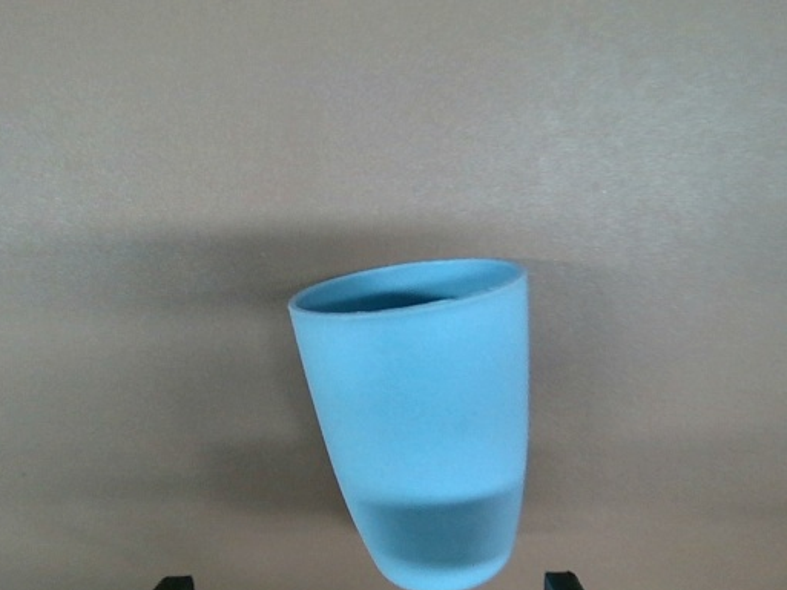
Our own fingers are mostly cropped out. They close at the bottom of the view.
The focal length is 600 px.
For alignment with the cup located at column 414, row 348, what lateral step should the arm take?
0.012 m to the right
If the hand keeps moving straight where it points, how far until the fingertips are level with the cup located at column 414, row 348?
0.006 m
